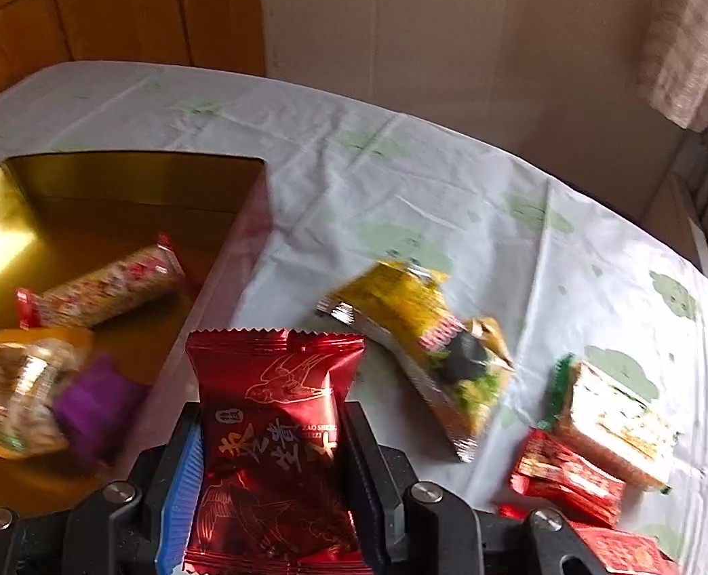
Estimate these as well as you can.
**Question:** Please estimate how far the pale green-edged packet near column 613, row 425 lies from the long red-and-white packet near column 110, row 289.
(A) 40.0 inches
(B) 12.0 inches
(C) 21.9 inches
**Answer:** B

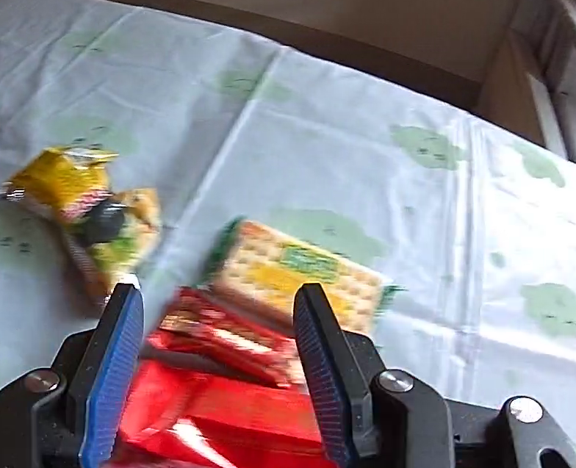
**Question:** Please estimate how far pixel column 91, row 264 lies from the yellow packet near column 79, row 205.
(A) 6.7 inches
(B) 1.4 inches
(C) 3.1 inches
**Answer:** B

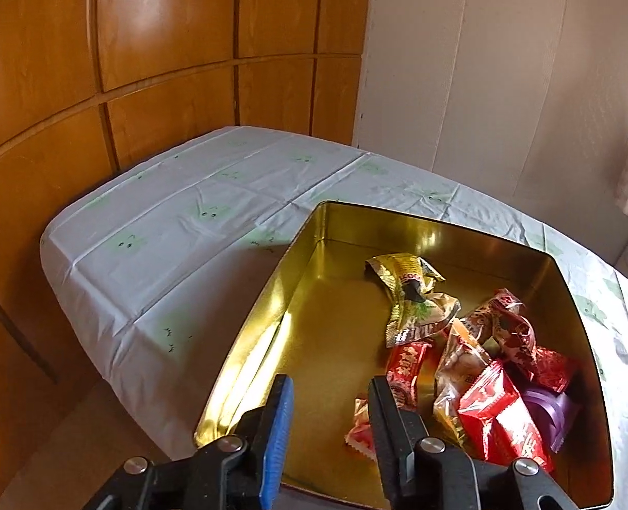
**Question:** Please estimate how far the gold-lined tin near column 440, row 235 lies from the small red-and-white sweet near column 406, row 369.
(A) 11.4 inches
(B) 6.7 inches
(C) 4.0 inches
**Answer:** B

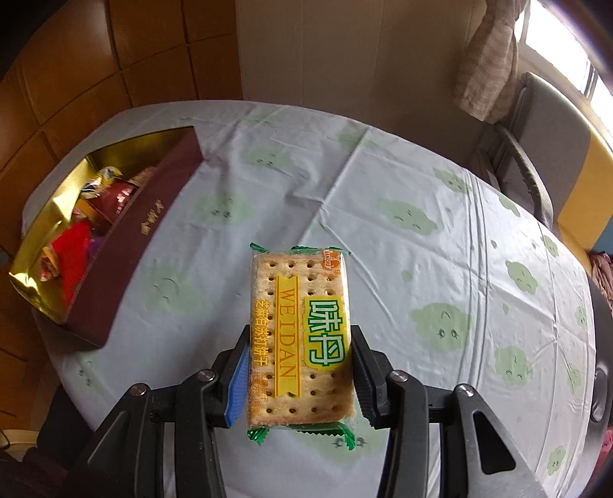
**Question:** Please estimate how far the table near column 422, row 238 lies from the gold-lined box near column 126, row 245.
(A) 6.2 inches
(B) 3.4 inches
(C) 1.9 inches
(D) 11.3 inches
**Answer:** D

